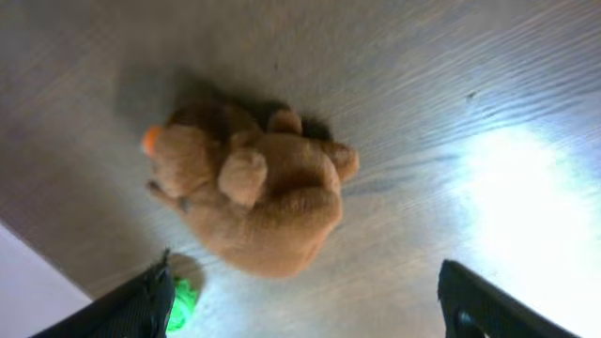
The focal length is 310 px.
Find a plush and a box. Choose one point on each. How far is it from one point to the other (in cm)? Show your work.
Plush: at (254, 196), depth ≈ 15.1 cm
Box: at (27, 281), depth ≈ 29.1 cm
Difference in the image plane ≈ 25.7 cm
Depth difference = 29.1 - 15.1 = 14.0 cm
Distance = √(difference in the image plane² + depth difference²) = √(25.7² + 14.0²) = 29.3 cm
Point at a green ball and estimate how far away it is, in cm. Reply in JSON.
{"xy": [183, 302], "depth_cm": 26.7}
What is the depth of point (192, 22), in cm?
19.0
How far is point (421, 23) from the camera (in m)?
0.184
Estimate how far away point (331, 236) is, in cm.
25.5
